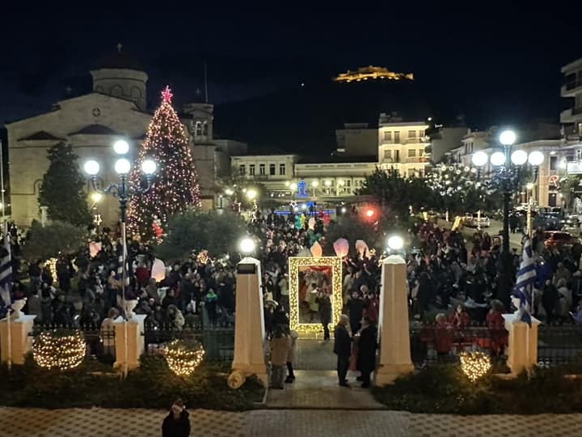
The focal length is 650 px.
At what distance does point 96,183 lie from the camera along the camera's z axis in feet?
58.5

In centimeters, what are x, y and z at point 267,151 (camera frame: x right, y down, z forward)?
(-274, -764, 7451)

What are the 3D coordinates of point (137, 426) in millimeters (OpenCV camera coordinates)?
(-2380, 3217, 9991)

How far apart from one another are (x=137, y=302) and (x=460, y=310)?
6764mm

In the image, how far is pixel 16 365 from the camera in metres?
11.3

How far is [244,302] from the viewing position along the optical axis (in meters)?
11.6

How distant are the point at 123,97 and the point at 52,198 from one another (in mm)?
12163

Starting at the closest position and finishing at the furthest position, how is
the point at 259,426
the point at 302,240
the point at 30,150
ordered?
the point at 259,426
the point at 302,240
the point at 30,150

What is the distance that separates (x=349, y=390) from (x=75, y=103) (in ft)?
141

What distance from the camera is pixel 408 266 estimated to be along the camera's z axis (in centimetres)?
1898

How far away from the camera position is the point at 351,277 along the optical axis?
18.3m

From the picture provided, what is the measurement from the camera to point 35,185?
4949cm

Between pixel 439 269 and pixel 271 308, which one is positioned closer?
pixel 271 308

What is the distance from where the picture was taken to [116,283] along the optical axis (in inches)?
660

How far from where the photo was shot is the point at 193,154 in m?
54.7

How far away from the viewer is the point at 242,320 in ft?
38.0

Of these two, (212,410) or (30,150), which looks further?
(30,150)

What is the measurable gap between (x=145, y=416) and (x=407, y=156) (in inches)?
2732

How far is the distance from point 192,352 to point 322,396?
2.36m

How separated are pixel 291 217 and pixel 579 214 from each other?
18712mm

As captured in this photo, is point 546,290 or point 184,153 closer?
point 546,290

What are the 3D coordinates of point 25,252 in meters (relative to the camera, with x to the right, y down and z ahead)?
(-10.17, 1.32, 24.64)

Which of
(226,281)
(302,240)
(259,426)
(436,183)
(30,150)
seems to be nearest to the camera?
(259,426)
